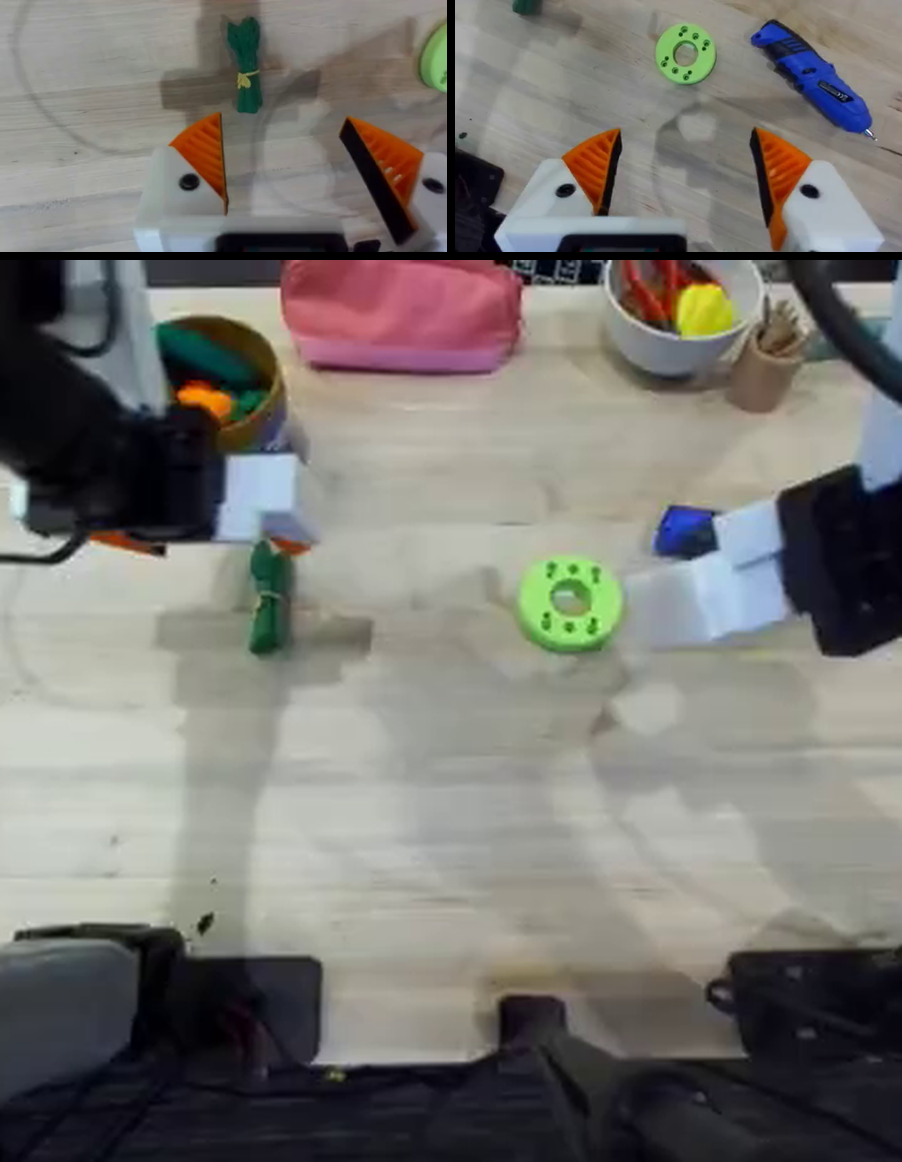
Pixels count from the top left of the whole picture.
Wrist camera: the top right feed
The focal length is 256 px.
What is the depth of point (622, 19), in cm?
39.7
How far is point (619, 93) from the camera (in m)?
0.405
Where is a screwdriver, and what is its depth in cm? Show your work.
Pixel: (815, 75)
Edges: (762, 27), (870, 130)
Size in the image = sqrt((870 - 762)^2 + (130 - 27)^2) = 149 px
Real size ≈ 20.4 cm
Depth = focal length * real size / size in the image = 256 * 20.4 / 149 = 35.0 cm
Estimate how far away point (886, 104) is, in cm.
38.2
